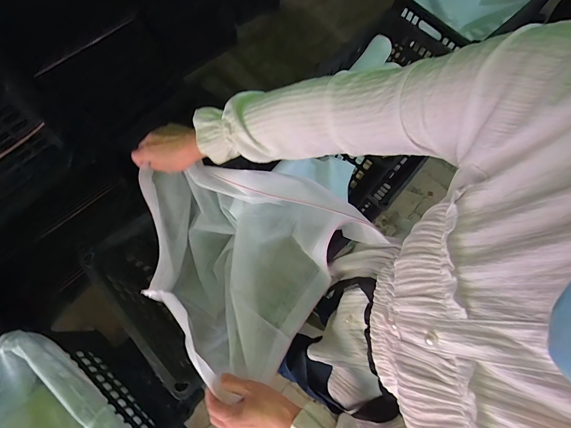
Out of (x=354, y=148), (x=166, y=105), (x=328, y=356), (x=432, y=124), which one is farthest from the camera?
(x=166, y=105)

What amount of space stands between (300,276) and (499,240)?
0.386 m

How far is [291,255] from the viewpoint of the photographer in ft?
1.913

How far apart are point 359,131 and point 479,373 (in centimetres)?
22.5

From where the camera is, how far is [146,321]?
0.588 meters

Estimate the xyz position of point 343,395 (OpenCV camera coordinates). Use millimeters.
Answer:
(95, 296, 500)

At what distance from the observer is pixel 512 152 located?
0.701ft

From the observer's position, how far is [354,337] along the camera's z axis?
1.472ft

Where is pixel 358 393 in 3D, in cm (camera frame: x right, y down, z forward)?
(11.2, 27.2, 46.4)

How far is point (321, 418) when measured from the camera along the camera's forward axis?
1.322 feet

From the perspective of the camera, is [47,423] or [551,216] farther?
[47,423]

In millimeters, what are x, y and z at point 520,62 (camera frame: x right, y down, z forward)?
(157, -101, 204)

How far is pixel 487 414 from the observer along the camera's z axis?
19.8cm

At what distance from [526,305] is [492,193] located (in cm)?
7.9

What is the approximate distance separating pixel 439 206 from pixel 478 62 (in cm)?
11.4

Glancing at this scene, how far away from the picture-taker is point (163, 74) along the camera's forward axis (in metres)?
1.182

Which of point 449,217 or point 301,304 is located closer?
point 449,217

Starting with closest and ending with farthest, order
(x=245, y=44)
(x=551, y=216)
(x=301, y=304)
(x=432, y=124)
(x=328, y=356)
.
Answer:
(x=551, y=216) < (x=432, y=124) < (x=328, y=356) < (x=301, y=304) < (x=245, y=44)

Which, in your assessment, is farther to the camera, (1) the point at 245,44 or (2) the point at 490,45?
(1) the point at 245,44

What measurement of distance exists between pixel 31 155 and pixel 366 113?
0.738m

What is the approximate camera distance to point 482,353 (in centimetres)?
20.3

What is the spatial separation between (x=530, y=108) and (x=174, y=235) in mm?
534

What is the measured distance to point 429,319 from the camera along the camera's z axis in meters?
0.243
